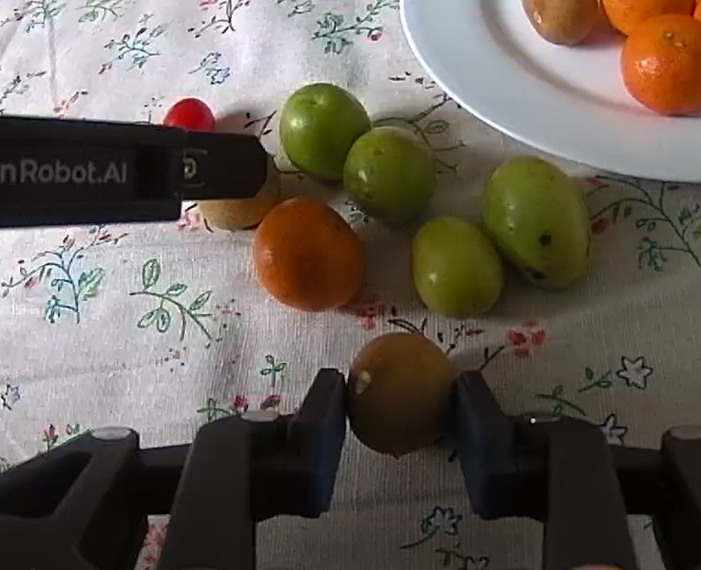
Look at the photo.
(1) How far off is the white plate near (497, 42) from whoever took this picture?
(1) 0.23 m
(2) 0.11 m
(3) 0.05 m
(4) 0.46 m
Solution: (1) 0.23 m
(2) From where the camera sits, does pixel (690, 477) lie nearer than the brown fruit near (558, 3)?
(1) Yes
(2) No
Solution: (1) Yes
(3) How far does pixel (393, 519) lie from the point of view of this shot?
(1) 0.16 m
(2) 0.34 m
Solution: (1) 0.16 m
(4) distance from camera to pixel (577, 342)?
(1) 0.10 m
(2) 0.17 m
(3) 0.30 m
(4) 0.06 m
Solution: (2) 0.17 m
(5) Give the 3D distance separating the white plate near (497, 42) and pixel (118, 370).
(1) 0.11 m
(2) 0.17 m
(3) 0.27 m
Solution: (2) 0.17 m
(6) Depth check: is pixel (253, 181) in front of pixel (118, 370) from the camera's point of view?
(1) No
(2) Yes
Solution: (2) Yes
